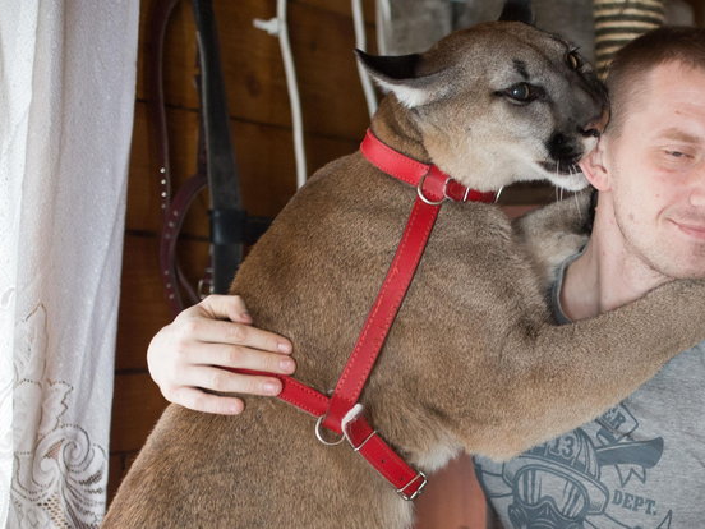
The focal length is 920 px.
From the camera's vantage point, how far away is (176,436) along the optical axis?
6.15ft

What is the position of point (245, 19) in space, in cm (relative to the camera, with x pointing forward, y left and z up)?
(301, 35, 80)

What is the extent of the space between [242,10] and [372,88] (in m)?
0.50

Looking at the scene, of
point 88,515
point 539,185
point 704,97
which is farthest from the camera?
point 539,185

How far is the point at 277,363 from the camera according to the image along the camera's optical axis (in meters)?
1.86

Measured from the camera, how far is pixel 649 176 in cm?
186

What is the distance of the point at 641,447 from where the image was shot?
1822 mm

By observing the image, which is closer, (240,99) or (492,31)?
(492,31)

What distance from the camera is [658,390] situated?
1864 millimetres

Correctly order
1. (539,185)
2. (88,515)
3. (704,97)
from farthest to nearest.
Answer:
(539,185) > (88,515) > (704,97)

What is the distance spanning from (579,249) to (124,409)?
4.35ft

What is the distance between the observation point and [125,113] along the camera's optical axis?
7.85 feet

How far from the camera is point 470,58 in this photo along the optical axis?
207 centimetres

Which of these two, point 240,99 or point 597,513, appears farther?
point 240,99

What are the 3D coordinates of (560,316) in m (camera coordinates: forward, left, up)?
(2.10, -0.47, -0.12)

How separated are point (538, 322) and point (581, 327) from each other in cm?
9

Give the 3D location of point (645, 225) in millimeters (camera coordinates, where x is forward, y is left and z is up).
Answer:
(1882, -592, 79)

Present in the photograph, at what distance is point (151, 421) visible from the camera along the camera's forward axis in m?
2.69

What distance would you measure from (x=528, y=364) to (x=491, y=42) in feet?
2.39

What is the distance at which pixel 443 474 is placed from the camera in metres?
2.35

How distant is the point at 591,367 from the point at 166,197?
1.34m

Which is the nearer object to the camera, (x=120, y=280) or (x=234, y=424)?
(x=234, y=424)

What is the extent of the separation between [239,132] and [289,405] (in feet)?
4.40
